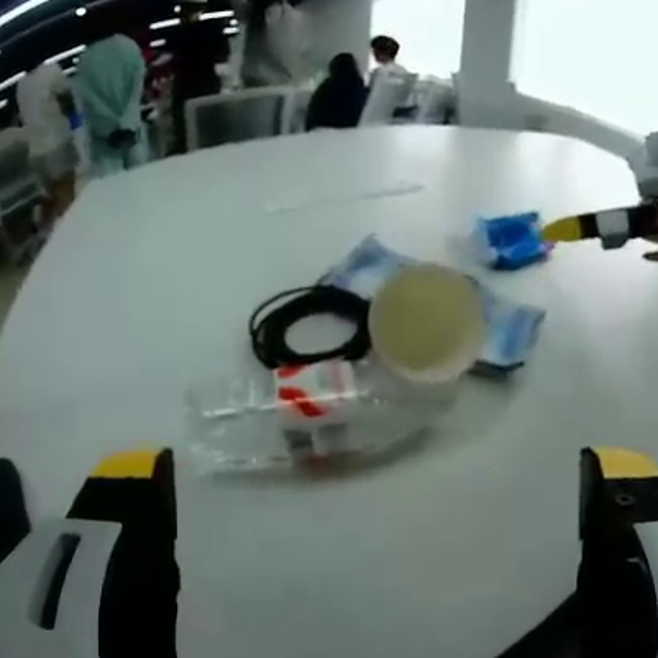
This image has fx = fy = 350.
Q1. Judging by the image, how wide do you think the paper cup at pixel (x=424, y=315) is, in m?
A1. 0.069

